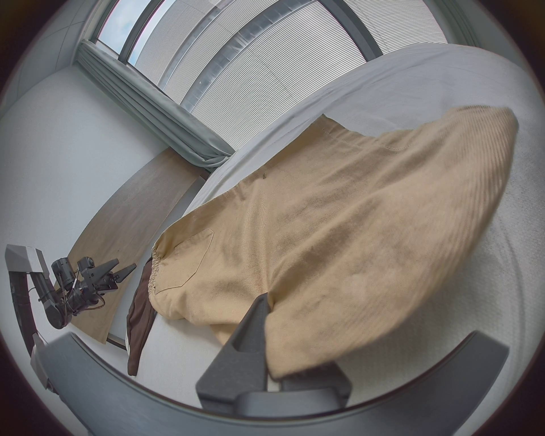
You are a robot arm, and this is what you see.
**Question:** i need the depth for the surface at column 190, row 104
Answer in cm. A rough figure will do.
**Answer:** 92

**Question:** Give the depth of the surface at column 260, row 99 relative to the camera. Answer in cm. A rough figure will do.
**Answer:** 90

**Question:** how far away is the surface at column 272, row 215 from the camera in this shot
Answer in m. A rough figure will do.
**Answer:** 0.18

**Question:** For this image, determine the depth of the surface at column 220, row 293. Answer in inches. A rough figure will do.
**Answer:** 5

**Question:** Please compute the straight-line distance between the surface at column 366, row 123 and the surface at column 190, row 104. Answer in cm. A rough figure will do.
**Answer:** 137

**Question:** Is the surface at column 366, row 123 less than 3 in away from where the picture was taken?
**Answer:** no

